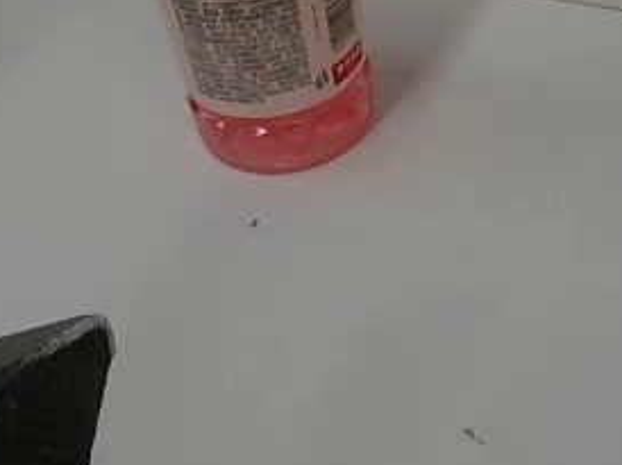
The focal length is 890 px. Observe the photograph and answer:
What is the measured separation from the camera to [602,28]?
329 millimetres

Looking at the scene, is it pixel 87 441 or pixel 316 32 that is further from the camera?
pixel 316 32

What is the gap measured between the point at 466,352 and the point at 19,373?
0.17m

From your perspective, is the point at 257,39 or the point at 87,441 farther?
the point at 257,39

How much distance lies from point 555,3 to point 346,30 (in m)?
0.11

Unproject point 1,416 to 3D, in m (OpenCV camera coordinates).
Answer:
(-0.025, 0.015, 0.070)

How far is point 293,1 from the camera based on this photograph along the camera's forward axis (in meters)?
0.26

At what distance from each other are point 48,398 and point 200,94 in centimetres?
20.4

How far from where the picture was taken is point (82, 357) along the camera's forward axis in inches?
3.57

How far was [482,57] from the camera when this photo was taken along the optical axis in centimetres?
32.6

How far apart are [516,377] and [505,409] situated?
0.033ft

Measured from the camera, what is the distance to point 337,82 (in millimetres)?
281

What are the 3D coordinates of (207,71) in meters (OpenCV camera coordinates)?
(-0.031, -0.047, 0.268)

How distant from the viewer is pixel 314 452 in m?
0.22

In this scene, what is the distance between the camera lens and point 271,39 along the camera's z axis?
260 millimetres

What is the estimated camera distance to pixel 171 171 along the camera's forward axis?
31.0cm

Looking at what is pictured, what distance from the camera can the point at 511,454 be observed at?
209mm

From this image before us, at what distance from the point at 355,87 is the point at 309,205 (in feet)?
0.13

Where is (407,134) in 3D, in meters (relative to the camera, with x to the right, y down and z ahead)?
(0.032, -0.033, 0.303)

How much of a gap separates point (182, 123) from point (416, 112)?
84 millimetres
